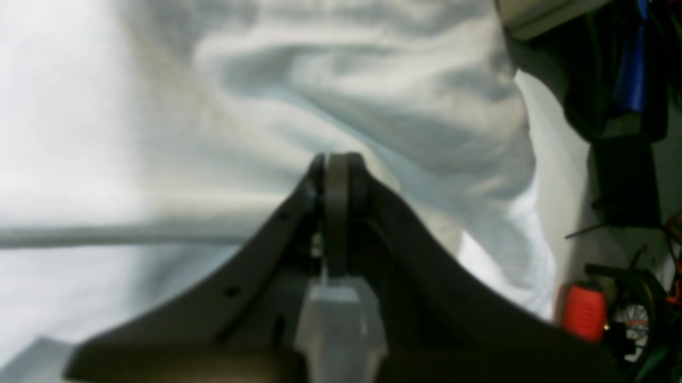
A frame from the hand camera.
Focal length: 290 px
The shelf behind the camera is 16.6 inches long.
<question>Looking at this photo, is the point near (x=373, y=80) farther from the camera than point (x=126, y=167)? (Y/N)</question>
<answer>Y</answer>
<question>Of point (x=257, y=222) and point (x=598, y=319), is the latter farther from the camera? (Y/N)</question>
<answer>Y</answer>
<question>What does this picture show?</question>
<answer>A close-up of a dark gripper in front of pale, rumpled fabric, with some blurry items off to the right.</answer>
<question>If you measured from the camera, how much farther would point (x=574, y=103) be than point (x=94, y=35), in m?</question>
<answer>0.100m</answer>
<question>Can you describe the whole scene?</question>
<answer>Pale, wrinkled fabric fills most of the view, with the dark jaws of a gripper reaching up from the bottom. On the right there is a cluttered area with dark items, something blue and a small red object. The picture is rather blurry.</answer>
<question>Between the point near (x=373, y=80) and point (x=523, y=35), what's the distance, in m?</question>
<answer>0.105m</answer>
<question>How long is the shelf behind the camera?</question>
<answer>16.6 inches</answer>
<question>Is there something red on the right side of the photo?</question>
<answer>Yes, near the lower right.</answer>
